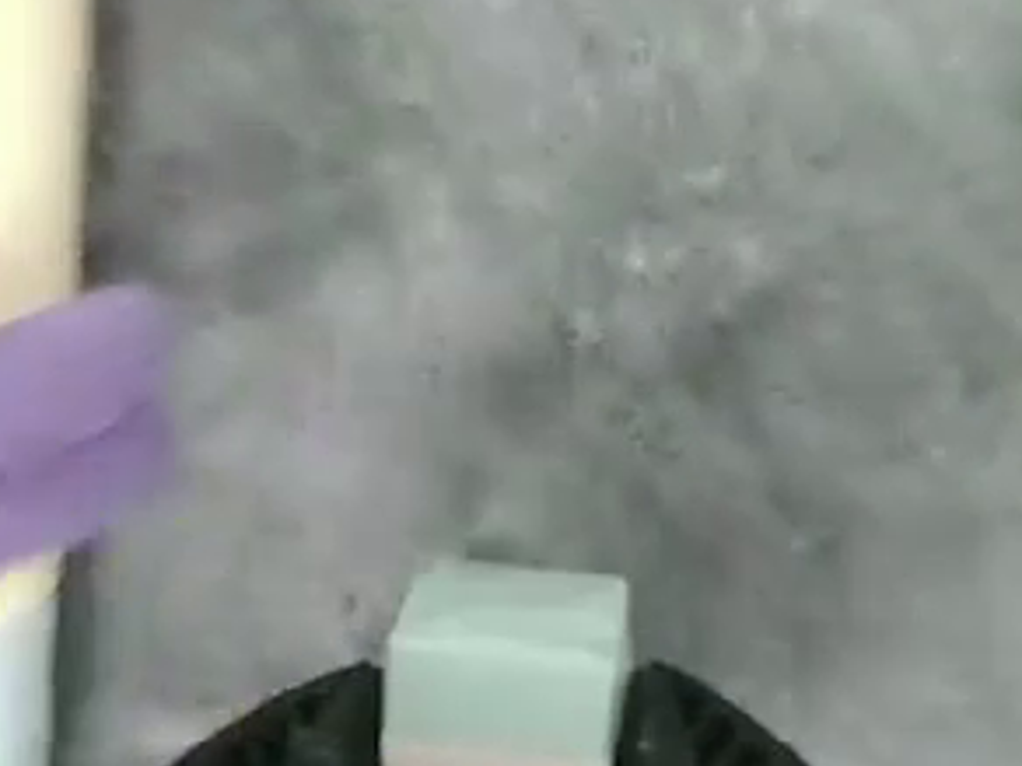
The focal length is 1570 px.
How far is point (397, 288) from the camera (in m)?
0.130
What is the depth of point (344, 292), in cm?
13.0
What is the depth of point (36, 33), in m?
0.120
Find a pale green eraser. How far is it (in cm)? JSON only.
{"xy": [509, 655], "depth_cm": 11.8}
